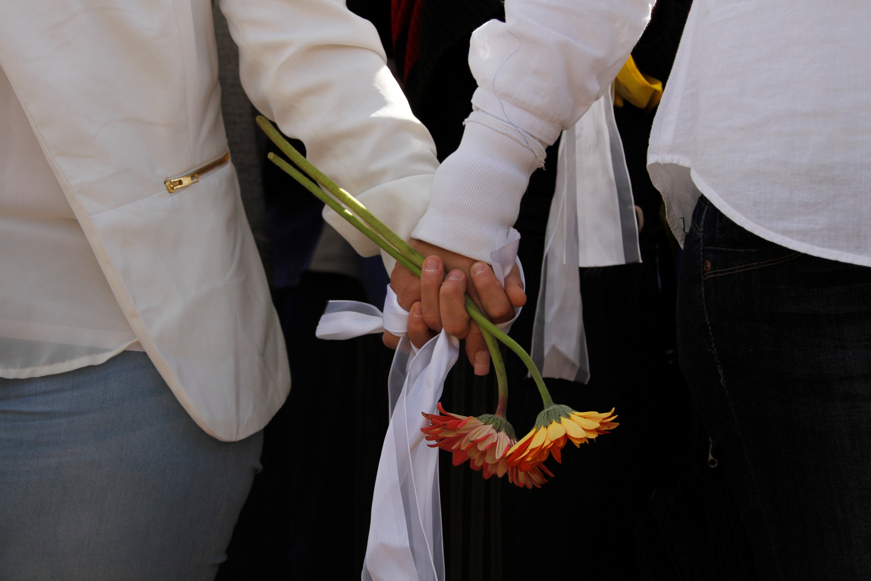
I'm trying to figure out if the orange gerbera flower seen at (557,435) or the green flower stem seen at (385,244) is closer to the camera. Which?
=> Between the green flower stem seen at (385,244) and the orange gerbera flower seen at (557,435), the nearer to the camera turns out to be the orange gerbera flower.
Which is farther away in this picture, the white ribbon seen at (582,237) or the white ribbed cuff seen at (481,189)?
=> Comparing how far the white ribbon seen at (582,237) and the white ribbed cuff seen at (481,189) are from the camera, the farther is the white ribbon.
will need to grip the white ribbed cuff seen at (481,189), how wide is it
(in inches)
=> The true width of the white ribbed cuff seen at (481,189) is 2.9 in.
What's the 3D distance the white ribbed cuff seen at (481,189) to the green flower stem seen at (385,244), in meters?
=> The real-world distance between the white ribbed cuff seen at (481,189) and the green flower stem seen at (385,244) is approximately 0.093 m.
